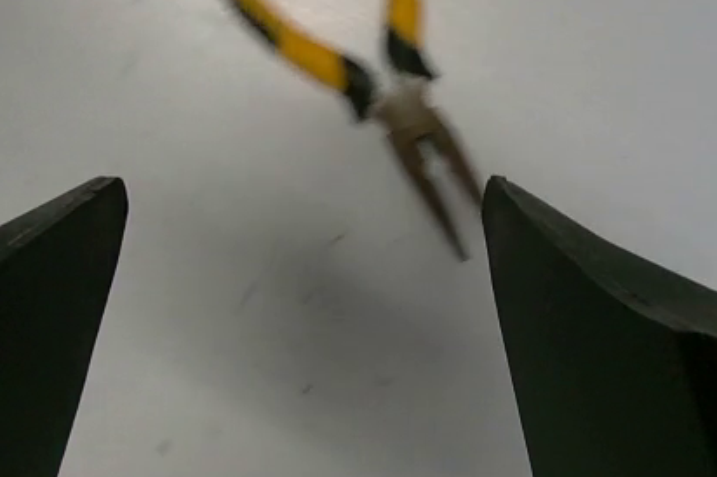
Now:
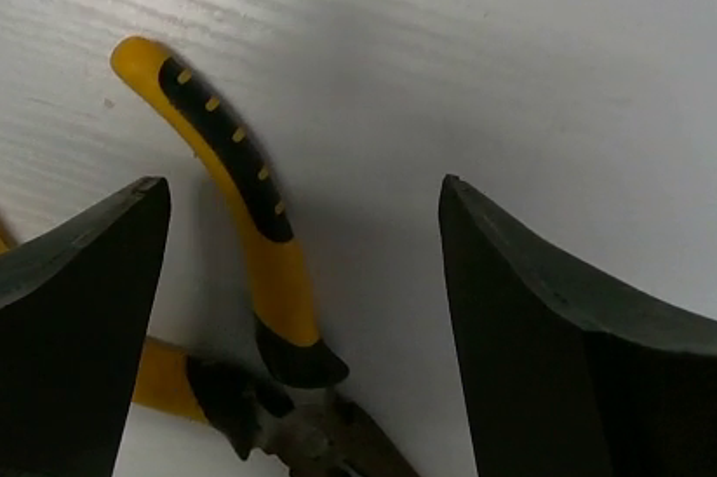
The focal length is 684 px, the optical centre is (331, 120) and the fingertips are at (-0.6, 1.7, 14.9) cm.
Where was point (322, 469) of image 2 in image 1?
[409, 137]
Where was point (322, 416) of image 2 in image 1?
[415, 103]
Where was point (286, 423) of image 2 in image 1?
[392, 100]
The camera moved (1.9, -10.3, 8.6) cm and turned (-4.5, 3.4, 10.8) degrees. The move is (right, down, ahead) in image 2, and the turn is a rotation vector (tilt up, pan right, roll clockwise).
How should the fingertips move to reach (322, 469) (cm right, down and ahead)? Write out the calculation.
Same point in image 1: (409, 137)
Lens distortion: small
With the camera's turn undone = (409, 137) rotated by (4.5, -3.4, -10.8) degrees = (365, 73)
Disparity in y = 73 - 469 = -396 px
Pixels from centre = 73 - 120 = -47 px
Depth = (focal length × move down - pixels from centre × move ahead) / disparity = (684 × (-10.3) - (-47) × 8.6) / (-396) = (-7045.2 - (-404.2)) / (-396) = -6641 / (-396) = 16.8 cm
Right of the camera = (x - centre x) × depth / focal length = (322 - 331) × 16.8 / 684 = -0.2 cm
Down from the camera = (y - centre y) × depth / focal length = (469 - 120) × 16.8 / 684 = 8.6 cm
Offset = (right, down, depth) - fingertips = (-0.2, 8.6, 16.8) - (-0.6, 1.7, 14.9) = (0.4, 6.9, 1.9) cm
Would closing now pinch that exact spot? no
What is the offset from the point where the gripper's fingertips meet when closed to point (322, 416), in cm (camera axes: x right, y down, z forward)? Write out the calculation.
Same point in image 1: (415, 103)
Lens distortion: small
With the camera's turn undone = (415, 103) rotated by (4.5, -3.4, -10.8) degrees = (365, 38)
Disparity in y = 38 - 416 = -378 px
Pixels from centre = 38 - 120 = -82 px
Depth = (focal length × move down - pixels from centre × move ahead) / disparity = (684 × (-10.3) - (-82) × 8.6) / (-378) = (-7045.2 - (-705.2)) / (-378) = -6340 / (-378) = 16.8 cm
Right of the camera = (x - centre x) × depth / focal length = (322 - 331) × 16.8 / 684 = -0.2 cm
Down from the camera = (y - centre y) × depth / focal length = (416 - 120) × 16.8 / 684 = 7.3 cm
Offset = (right, down, depth) - fingertips = (-0.2, 7.3, 16.8) - (-0.6, 1.7, 14.9) = (0.4, 5.6, 1.9) cm
Would closing now pinch that exact spot? no
